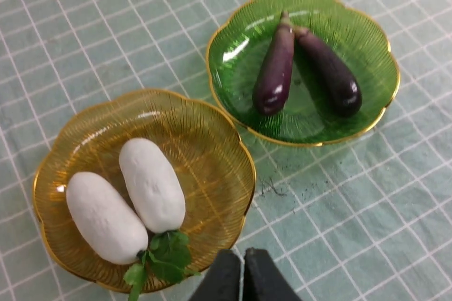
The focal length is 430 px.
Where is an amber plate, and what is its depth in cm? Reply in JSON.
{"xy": [182, 123], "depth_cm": 54.8}
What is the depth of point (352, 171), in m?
0.531
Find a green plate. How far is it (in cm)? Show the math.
Pixel: (306, 125)
Endpoints: (208, 73), (399, 73)
Span in the image = 399 - 208 = 191 px
True span ≈ 24.4 cm
Depth = focal length · true span / span in the image = 430 · 24.4 / 191 = 54.9 cm
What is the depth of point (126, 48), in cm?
61.6
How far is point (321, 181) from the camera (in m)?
0.525
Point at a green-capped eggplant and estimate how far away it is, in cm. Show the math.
Pixel: (272, 85)
Endpoints: (264, 59), (292, 68)
Span in the image = √((292 - 264)² + (68 - 59)²) = 29 px
True span ≈ 3.9 cm
Depth = focal length · true span / span in the image = 430 · 3.9 / 29 = 57.8 cm
